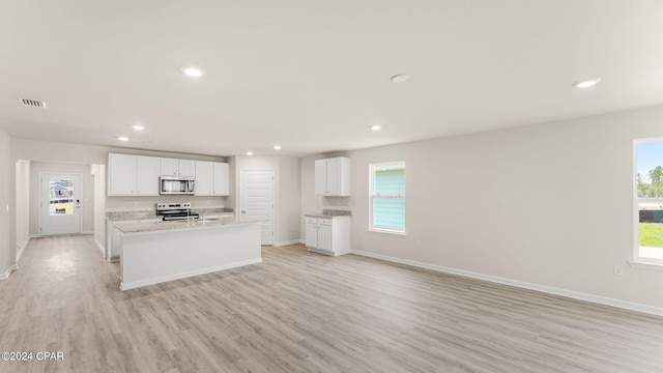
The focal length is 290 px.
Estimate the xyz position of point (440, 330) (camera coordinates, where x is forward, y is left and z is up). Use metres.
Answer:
(2.88, -1.10, -1.45)

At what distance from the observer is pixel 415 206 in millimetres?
5469

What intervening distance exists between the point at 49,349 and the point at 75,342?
0.17 meters

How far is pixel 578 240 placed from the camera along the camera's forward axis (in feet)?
12.3

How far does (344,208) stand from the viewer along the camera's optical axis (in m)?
6.75

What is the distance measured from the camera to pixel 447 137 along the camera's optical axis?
198 inches

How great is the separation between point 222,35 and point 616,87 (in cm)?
344

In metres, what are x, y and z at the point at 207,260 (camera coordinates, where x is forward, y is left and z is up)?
(4.97, 2.15, -1.29)

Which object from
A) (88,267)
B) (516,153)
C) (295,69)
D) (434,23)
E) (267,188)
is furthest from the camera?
(267,188)

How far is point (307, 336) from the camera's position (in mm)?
2771

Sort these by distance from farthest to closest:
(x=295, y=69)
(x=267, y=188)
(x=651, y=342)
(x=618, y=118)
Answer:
(x=267, y=188)
(x=618, y=118)
(x=651, y=342)
(x=295, y=69)

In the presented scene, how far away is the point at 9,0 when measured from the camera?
1.38m

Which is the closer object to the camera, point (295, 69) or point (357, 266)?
point (295, 69)

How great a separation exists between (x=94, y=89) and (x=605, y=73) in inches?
174

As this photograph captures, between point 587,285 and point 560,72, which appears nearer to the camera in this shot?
point 560,72

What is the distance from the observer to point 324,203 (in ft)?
23.8

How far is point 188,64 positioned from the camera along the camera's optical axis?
213 cm

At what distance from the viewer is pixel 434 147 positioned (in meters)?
5.20

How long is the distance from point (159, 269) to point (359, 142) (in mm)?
4019

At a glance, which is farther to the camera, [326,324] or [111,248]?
[111,248]

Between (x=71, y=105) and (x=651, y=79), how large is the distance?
560 cm

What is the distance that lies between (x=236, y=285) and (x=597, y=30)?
4.64m

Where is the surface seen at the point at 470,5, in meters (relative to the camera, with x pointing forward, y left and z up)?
(1.48, -0.72, 0.94)
